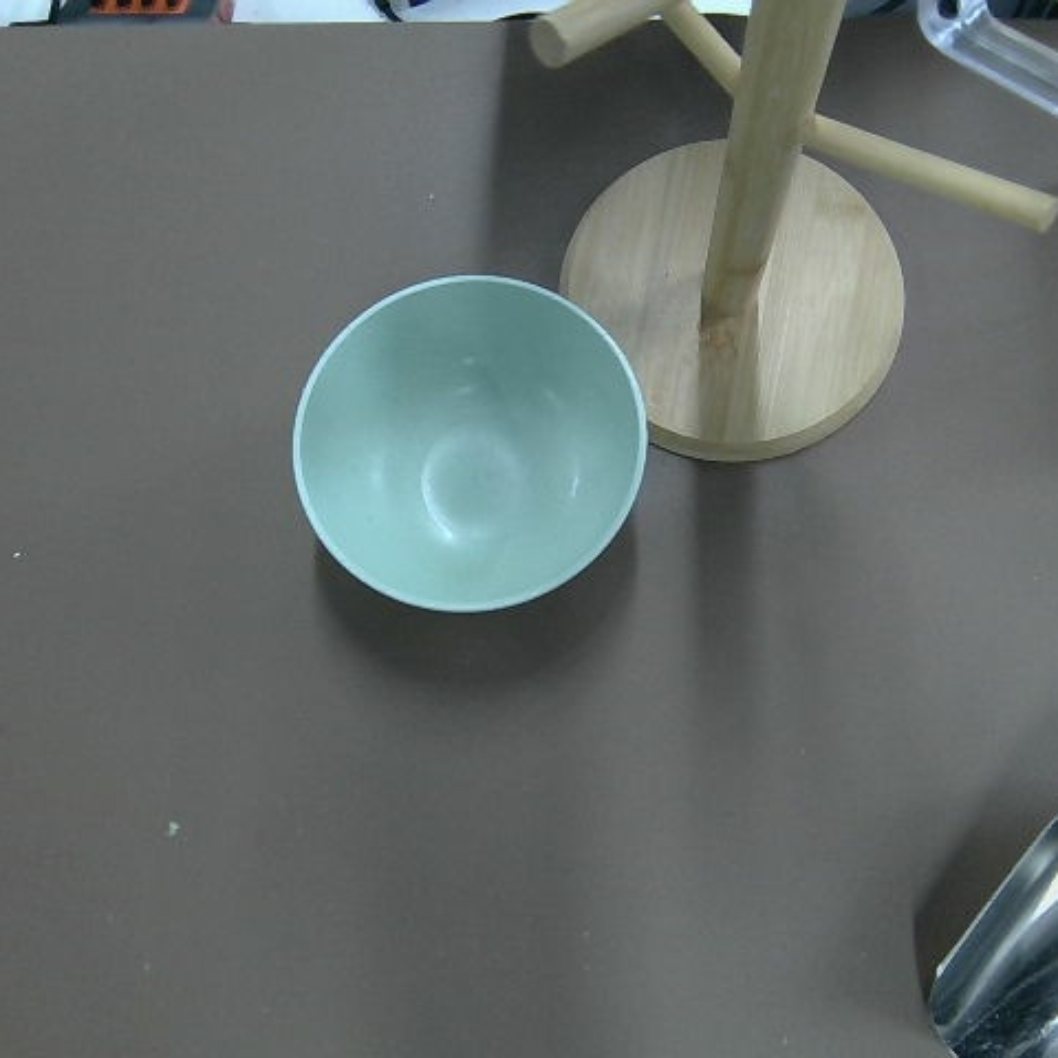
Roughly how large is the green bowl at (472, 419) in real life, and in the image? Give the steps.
Physical span ~ 13.4 cm
Edges: (294, 443), (644, 443)
Span in the image = 644 - 294 = 350 px
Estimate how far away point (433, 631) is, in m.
0.427
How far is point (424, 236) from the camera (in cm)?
47.4
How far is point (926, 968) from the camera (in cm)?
38.7
